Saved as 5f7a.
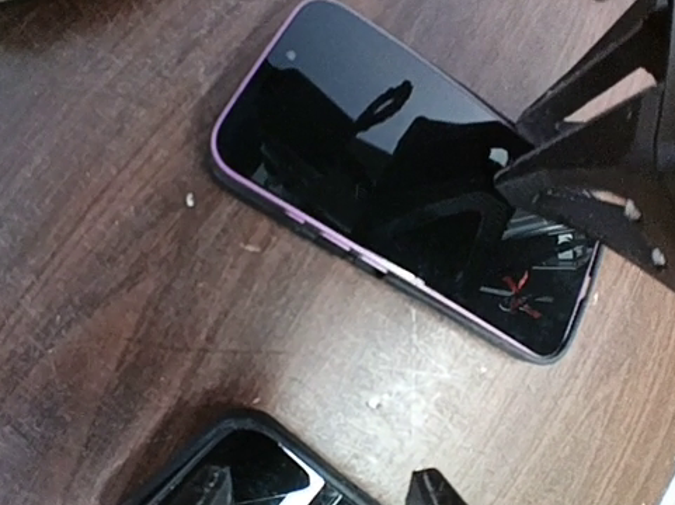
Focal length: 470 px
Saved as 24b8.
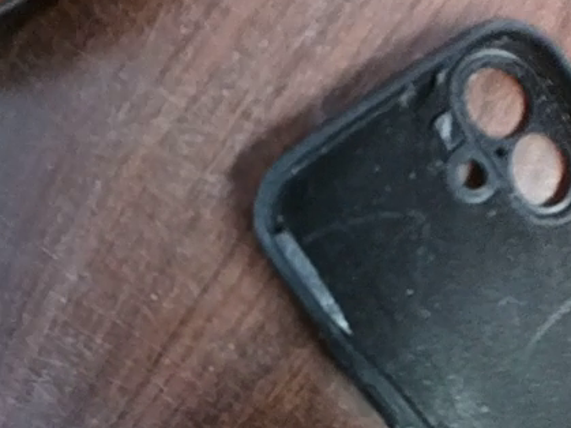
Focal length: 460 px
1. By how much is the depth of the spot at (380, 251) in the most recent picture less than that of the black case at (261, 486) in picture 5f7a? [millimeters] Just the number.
37
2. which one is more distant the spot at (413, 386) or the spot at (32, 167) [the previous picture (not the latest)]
spot at (413, 386)
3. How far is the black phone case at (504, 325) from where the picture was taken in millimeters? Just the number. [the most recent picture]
92
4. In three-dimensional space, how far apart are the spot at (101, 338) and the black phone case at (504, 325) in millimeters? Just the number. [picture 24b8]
88
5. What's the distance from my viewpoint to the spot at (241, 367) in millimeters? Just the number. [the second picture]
91
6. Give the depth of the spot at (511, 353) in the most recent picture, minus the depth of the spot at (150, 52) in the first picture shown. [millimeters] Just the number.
-53
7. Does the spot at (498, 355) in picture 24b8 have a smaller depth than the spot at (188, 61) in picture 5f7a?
Yes.
